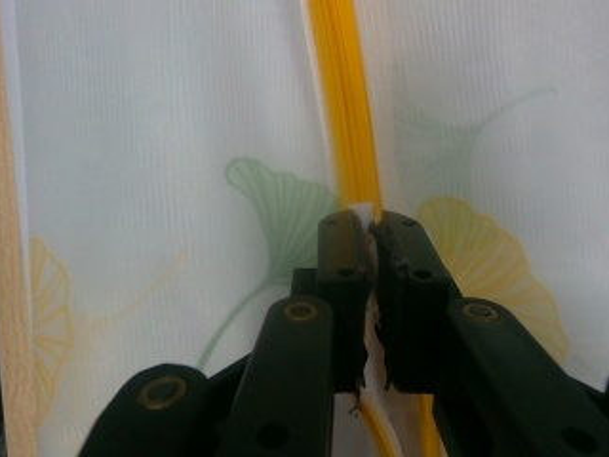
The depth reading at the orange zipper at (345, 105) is twelve centimetres.
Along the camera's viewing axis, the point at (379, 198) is twelve centimetres out.
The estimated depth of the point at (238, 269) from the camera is twelve centimetres.
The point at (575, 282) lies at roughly twelve centimetres from the camera.
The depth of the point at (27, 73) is eleven centimetres.
